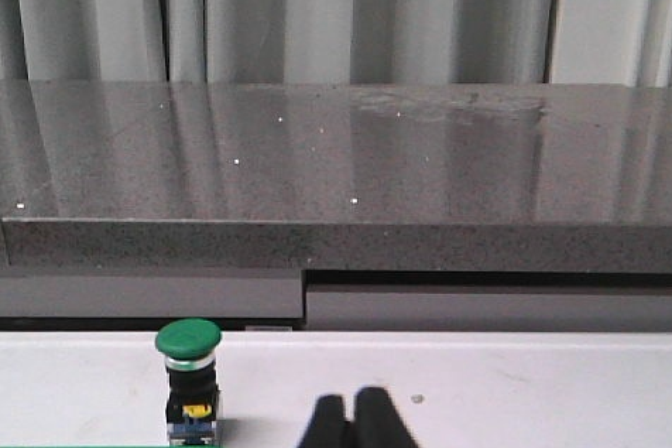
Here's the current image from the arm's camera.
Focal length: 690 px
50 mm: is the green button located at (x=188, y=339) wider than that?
No
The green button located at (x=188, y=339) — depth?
That's 404 mm.
